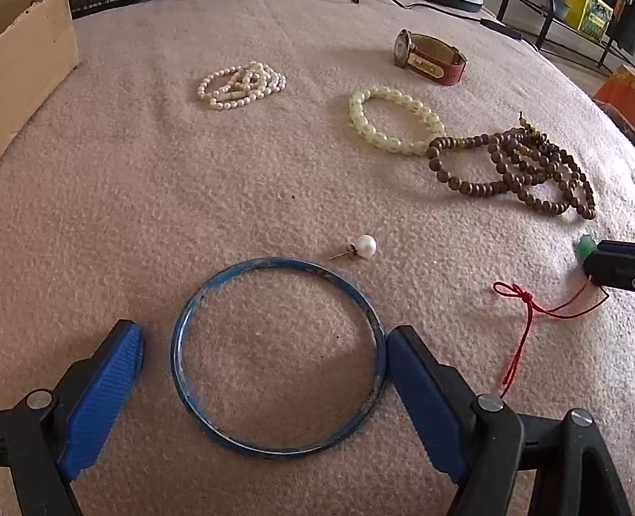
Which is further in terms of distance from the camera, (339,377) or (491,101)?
(491,101)

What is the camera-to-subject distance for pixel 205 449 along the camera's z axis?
9.1 centimetres

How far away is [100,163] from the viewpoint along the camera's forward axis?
0.14 m

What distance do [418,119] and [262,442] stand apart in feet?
0.62

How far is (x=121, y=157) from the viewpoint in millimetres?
145

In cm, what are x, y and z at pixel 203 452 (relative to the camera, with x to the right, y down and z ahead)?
(-3.1, 5.8, 9.0)

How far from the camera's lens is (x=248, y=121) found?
17.1 centimetres

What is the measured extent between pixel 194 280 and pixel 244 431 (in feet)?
0.18

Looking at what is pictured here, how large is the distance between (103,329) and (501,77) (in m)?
0.36

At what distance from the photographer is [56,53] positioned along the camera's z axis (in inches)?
6.02

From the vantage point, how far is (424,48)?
25.4cm

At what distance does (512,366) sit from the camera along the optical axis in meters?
0.12

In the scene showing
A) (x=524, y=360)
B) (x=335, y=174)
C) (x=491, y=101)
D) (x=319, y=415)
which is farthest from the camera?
(x=491, y=101)

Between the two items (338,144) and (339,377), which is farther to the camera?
(338,144)

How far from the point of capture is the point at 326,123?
0.593 feet

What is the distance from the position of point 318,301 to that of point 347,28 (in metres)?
0.26

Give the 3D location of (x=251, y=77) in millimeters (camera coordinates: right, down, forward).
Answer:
(-36, -106, 189)

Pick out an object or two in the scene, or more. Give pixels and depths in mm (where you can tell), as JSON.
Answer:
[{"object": "blue bangle", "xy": [277, 357]}, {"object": "pearl bracelet", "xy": [242, 86]}, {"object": "black cable", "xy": [411, 6]}, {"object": "pearl earring", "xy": [362, 249], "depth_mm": 135}, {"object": "pale bead bracelet", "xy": [394, 121]}]
